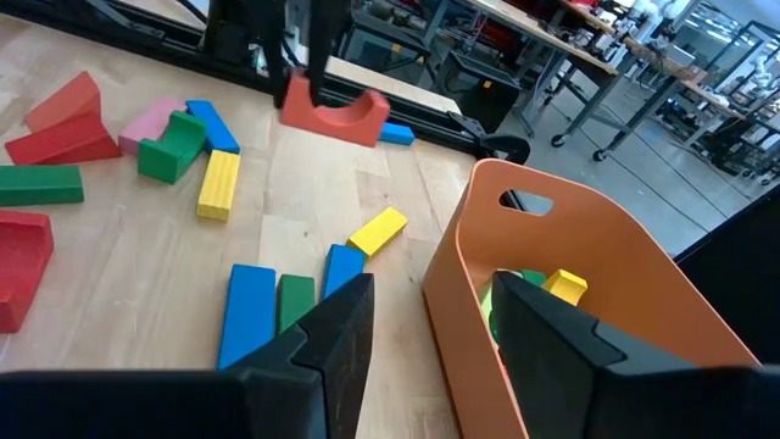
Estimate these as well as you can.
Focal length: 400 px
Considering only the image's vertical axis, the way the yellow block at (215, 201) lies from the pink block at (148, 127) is down.
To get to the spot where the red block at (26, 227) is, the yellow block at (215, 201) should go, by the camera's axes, 7 cm to the left, 2 cm down and 8 cm back.
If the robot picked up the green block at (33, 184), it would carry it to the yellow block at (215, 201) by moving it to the right in the frame.
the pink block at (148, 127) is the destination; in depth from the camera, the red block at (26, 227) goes farther
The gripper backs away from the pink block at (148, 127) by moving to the right.
